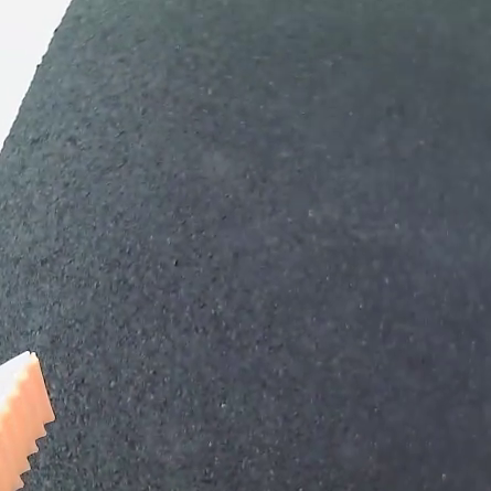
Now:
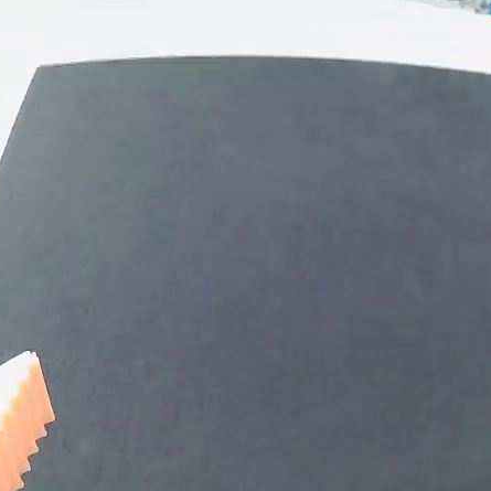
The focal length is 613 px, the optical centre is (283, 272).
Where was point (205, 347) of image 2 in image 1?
[390, 78]
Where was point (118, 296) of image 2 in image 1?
[281, 19]
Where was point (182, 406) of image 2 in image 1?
[362, 136]
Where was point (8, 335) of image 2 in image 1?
[132, 51]
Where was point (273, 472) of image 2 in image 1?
[476, 229]
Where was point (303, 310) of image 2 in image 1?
out of view
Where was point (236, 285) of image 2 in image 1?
[422, 27]
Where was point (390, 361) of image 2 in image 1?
out of view
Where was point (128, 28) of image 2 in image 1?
out of view
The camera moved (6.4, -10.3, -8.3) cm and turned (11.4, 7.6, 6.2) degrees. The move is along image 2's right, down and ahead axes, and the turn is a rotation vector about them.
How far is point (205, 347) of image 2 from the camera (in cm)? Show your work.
Match in image 1: (390, 78)
Lens distortion: too large to triangulate
Depth ~ 44.3 cm
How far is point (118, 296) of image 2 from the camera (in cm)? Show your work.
Match in image 1: (281, 19)
Lens distortion: too large to triangulate
Depth ~ 46.3 cm
